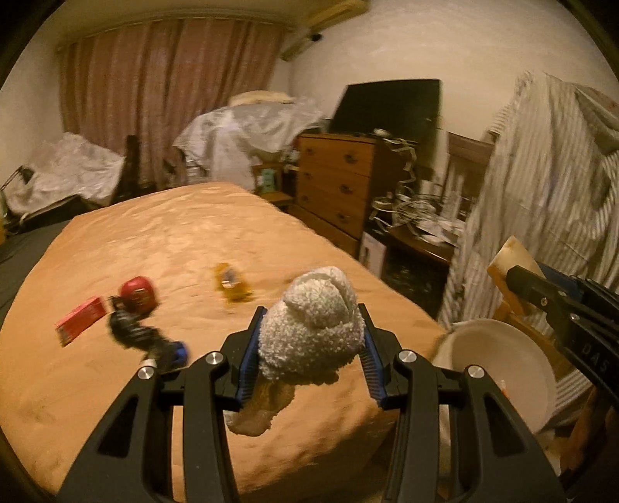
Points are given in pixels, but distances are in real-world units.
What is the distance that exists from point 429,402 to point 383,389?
16 millimetres

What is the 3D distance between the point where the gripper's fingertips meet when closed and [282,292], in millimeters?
309

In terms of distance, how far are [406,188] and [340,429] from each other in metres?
1.22

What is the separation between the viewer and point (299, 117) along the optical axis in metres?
1.86

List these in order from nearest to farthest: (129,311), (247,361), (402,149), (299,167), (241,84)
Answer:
(247,361) → (129,311) → (402,149) → (299,167) → (241,84)

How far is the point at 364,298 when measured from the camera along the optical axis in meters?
0.43

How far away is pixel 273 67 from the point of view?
83.88 inches

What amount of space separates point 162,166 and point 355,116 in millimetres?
1870

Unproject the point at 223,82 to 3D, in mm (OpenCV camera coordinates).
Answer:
(-947, -1835, 1898)

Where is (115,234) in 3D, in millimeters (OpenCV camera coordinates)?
(-722, -76, 640)

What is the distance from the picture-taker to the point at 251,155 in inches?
71.12

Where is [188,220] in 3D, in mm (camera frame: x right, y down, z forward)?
(-441, -124, 751)

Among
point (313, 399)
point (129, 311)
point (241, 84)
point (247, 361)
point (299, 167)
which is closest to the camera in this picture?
point (247, 361)

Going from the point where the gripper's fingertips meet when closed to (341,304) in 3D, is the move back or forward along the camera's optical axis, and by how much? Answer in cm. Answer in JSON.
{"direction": "back", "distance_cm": 4.2}

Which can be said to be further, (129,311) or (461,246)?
(461,246)

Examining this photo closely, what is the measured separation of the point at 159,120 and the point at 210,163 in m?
0.86

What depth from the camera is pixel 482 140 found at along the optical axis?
2.991 ft

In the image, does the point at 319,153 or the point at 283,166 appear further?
the point at 283,166

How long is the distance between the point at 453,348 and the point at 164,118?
2.65 metres

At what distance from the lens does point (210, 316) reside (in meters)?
0.36

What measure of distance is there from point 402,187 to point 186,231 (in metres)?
1.06

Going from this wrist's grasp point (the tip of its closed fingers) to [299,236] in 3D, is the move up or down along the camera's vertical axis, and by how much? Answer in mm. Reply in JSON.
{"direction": "up", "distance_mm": 85}

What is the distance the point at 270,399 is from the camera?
89mm

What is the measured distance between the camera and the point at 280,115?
6.022ft

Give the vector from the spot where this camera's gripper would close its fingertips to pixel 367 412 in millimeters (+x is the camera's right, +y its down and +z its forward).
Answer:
(67, 157, 108)

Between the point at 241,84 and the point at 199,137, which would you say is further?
the point at 241,84

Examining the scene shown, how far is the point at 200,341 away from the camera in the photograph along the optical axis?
31.4 centimetres
